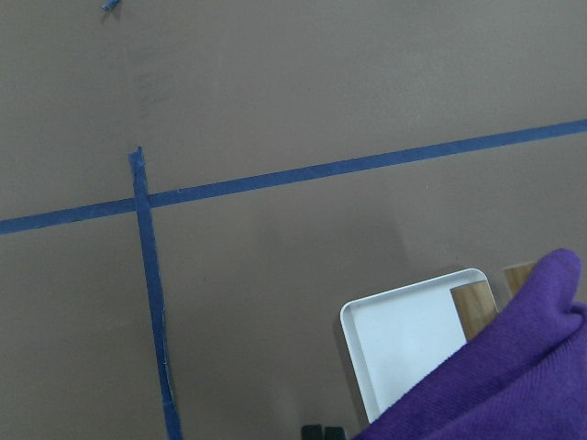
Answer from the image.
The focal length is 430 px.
Q1. What's the distance to point column 149, row 26 from the camera position?
A1. about 33.0 centimeters

Q2. I want to know how far point column 536, row 164 is from the camera.
A2. about 32.6 centimeters

Q3. What depth does the camera see point column 372, row 193 at?
A3. about 31.5 centimeters

Q4. Work out how far point column 235, row 138 is from the camera's viewpoint.
A4. about 31.8 centimeters

